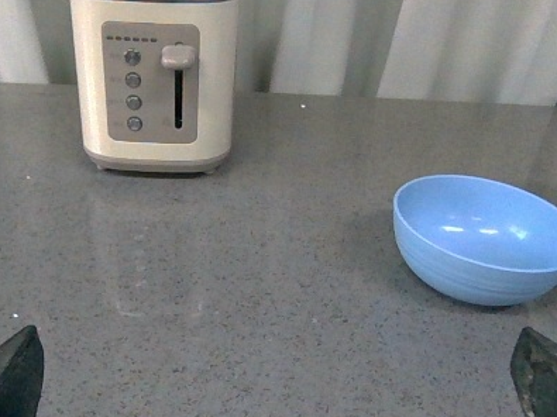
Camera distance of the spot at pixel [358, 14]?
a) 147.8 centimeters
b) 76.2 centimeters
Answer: b)
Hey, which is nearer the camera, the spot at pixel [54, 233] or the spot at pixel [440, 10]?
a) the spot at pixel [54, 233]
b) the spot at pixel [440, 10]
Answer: a)
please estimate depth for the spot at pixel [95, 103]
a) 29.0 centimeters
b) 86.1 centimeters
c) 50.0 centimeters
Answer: c)
